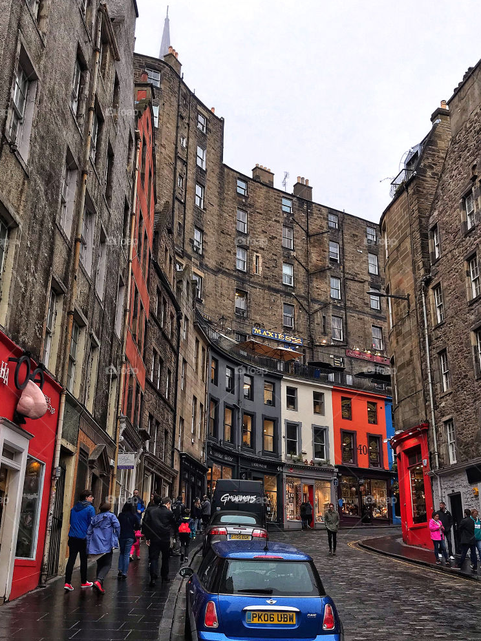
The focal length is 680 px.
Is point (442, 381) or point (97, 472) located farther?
point (442, 381)

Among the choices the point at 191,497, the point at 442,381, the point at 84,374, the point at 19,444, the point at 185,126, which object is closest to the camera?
the point at 19,444

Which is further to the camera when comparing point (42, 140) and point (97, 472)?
point (97, 472)

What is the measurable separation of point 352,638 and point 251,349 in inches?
1428

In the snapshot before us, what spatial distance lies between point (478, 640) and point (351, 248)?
52838 mm

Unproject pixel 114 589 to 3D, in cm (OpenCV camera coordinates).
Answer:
(-242, 518, 1299)

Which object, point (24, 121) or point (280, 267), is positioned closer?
point (24, 121)

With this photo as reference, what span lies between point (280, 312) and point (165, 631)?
4561cm

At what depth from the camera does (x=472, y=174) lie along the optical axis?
2684 centimetres

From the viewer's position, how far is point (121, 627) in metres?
9.29

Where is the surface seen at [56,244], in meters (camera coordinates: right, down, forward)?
(-4.01, -1.65, 14.87)

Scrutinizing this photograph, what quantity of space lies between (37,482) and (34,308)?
11.1ft

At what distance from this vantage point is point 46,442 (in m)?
13.7

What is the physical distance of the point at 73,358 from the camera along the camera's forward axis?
55.0ft

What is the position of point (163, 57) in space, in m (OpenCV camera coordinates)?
(-5.62, -19.27, 50.31)

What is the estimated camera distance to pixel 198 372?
40038mm

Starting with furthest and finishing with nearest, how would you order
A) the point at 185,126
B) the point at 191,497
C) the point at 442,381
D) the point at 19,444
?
the point at 185,126
the point at 191,497
the point at 442,381
the point at 19,444

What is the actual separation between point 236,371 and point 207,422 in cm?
530

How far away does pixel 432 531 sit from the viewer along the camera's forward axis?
21.0 meters

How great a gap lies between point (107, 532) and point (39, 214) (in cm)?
618

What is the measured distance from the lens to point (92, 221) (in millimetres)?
18619

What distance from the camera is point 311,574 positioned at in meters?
7.54

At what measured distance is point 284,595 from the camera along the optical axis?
710 cm
